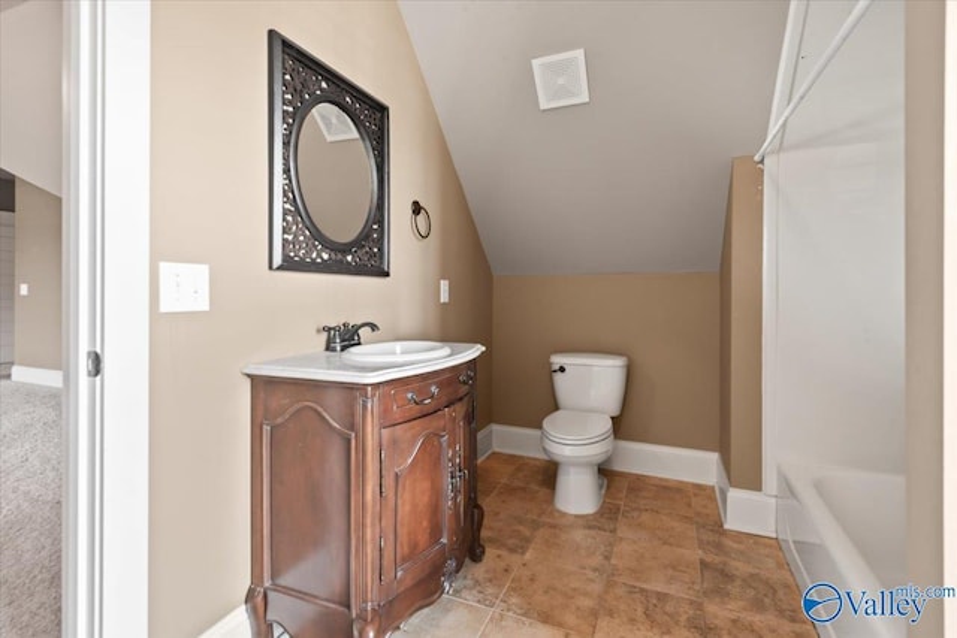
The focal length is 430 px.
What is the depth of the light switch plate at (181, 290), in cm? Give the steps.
Opposite edges: (158, 287), (210, 287)
Physical size ≈ 13.5 cm
Size in pixels = 210 − 158 = 52 px
Depth = focal length × physical size / size in pixels = 430 × 13.5 / 52 = 111.6 cm
